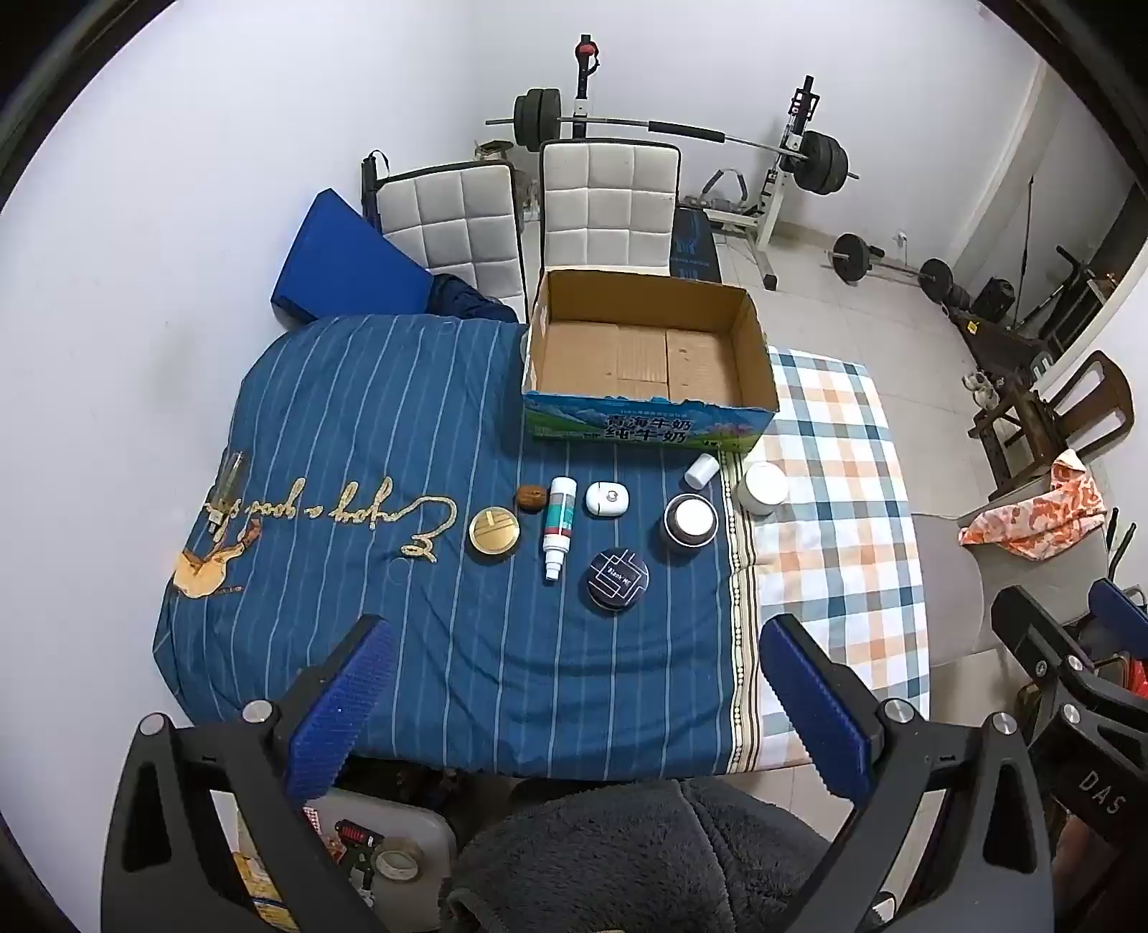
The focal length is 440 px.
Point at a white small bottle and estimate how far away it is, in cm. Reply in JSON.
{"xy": [701, 469], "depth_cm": 58.8}
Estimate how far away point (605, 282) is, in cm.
64.9
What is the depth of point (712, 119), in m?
1.519
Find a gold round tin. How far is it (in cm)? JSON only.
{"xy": [494, 535], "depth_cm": 54.2}
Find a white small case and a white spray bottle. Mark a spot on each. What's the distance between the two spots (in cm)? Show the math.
White small case: pixel (606, 497), depth: about 57.6 cm
White spray bottle: pixel (557, 527), depth: about 54.9 cm
Difference across the image: about 7.2 cm
Depth difference = 57.6 - 54.9 = 2.7 cm
Total distance = sqrt(difference across the image^2 + depth difference^2) = sqrt(7.2^2 + 2.7^2) = 7.7 cm
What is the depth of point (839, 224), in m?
1.922
